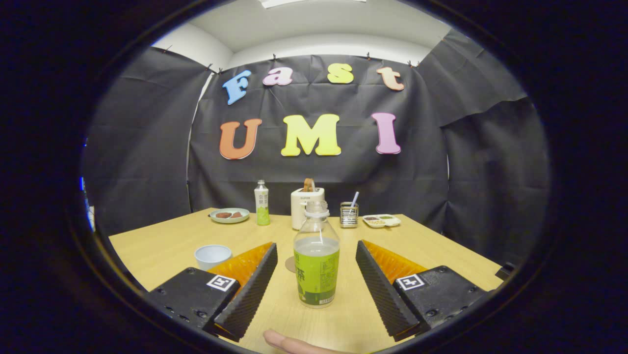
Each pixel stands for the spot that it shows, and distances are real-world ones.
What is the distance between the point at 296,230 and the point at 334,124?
27.58 inches

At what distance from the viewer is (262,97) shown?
2.929 feet

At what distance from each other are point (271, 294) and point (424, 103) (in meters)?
1.41

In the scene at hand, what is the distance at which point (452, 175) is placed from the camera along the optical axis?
766 mm

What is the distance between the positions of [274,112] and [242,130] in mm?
243

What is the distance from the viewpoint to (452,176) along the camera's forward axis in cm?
76.6

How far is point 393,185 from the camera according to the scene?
0.86 meters

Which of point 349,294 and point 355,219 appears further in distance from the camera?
point 355,219

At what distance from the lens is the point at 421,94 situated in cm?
83.9

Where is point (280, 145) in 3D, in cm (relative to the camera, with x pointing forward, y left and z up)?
(88.2, 21.8, 23.3)

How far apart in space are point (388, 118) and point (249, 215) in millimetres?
1051

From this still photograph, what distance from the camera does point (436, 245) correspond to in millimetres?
333

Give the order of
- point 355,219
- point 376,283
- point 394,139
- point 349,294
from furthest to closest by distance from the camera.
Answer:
point 394,139 → point 355,219 → point 349,294 → point 376,283

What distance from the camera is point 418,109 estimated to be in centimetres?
84.5

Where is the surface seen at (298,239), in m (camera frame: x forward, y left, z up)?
(0.166, 0.022, -0.076)

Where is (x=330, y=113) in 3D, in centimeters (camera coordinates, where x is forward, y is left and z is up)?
(88.6, -7.3, 46.4)

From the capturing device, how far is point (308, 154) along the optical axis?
87.8 centimetres

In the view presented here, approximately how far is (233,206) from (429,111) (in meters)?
1.54

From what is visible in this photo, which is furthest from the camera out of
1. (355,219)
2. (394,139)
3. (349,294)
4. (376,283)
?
(394,139)

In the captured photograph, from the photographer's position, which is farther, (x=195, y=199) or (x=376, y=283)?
(x=195, y=199)

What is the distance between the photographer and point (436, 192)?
82.1cm

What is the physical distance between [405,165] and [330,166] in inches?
18.26
